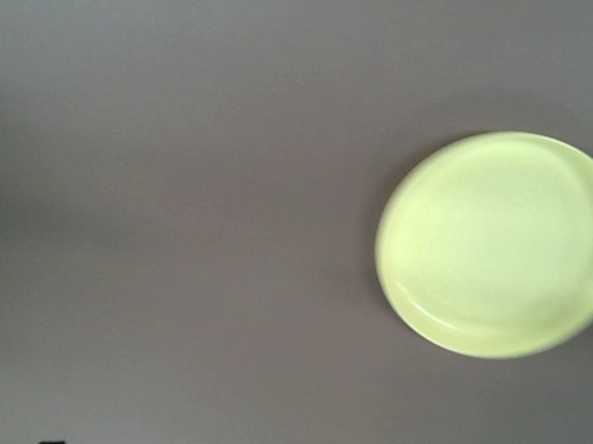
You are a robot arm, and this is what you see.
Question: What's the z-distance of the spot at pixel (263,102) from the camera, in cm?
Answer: 44.1 centimeters

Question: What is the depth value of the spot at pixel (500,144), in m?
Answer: 0.425 meters

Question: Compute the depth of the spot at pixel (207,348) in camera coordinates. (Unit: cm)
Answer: 50.8 centimeters

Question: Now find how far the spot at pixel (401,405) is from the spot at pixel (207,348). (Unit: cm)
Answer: 18.4 centimeters

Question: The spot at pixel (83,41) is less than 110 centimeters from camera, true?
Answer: yes

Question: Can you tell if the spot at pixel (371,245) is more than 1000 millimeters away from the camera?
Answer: no

